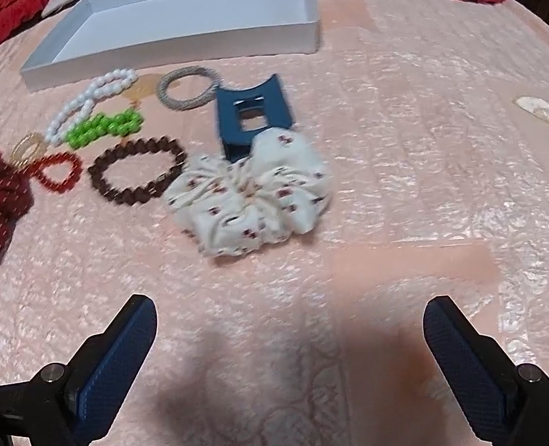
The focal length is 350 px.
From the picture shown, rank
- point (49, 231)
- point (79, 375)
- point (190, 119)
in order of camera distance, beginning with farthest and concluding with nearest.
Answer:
point (190, 119) → point (49, 231) → point (79, 375)

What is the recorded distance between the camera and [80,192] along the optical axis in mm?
228

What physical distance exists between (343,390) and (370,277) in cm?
6.3

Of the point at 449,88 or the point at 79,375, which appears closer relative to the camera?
the point at 79,375

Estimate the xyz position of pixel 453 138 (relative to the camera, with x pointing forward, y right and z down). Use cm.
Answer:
(23.3, 13.6, -6.3)

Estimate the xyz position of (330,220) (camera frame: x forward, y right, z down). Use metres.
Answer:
(0.204, 0.033, -0.002)

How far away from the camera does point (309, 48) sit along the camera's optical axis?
0.296 m

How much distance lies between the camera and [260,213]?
0.176 meters

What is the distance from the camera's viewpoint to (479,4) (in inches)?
15.13

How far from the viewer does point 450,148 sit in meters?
0.228

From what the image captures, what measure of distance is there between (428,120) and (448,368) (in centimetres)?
21.2

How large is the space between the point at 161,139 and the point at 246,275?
124 mm

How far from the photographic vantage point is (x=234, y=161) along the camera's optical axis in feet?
0.682

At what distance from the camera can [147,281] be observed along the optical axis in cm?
19.0

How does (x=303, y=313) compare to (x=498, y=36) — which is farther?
(x=498, y=36)

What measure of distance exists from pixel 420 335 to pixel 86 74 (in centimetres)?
37.8

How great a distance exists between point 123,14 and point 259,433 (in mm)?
512

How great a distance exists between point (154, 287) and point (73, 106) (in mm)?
209

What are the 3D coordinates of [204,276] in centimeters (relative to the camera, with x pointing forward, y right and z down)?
(19.0, -3.9, 3.0)

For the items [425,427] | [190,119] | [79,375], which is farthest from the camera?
[190,119]

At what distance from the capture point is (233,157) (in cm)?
21.2

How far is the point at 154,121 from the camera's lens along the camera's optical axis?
0.862 feet

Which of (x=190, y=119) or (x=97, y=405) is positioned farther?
(x=190, y=119)
